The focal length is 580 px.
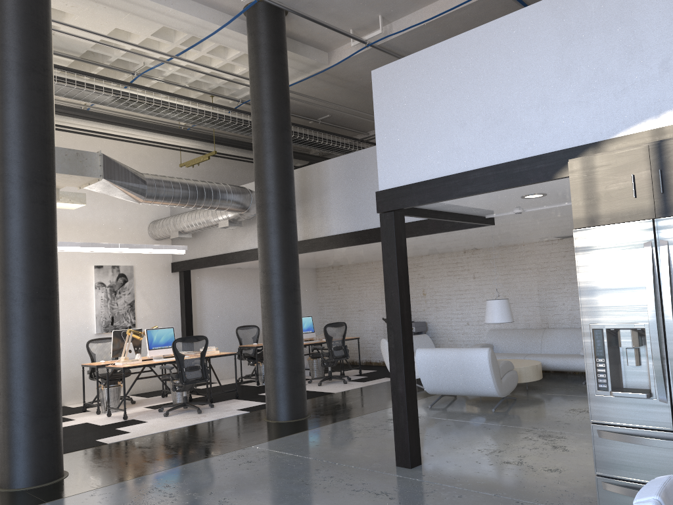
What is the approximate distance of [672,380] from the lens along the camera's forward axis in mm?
2939

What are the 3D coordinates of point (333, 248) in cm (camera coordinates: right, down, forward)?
(-4, -19, 830)

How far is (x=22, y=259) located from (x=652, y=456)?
16.5ft

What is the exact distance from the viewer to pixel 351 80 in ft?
32.6

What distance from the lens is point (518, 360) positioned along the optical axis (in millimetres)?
8932

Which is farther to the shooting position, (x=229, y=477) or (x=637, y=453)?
(x=229, y=477)

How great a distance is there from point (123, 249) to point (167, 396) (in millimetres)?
2721

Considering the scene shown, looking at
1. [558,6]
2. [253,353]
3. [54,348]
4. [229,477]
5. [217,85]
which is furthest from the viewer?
[253,353]

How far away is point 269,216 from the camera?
744 centimetres

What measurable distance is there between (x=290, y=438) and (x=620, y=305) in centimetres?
413

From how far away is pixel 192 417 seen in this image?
7.85 metres

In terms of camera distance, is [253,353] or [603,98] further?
[253,353]

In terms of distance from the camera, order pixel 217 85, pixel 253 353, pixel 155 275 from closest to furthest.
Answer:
pixel 217 85 < pixel 155 275 < pixel 253 353

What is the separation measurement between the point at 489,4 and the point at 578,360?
17.1 ft

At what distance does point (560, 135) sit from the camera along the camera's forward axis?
4.06m

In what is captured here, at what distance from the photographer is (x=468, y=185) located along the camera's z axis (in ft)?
14.9

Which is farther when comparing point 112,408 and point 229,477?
point 112,408

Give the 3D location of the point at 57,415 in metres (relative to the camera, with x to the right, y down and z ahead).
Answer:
(-2.53, 1.40, 5.29)

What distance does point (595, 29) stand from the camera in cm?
391

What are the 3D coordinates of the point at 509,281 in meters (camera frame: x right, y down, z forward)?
(3.17, 0.36, 10.65)

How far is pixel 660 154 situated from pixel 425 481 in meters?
2.90

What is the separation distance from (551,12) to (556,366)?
6165mm

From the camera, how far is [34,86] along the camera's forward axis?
5.36 meters
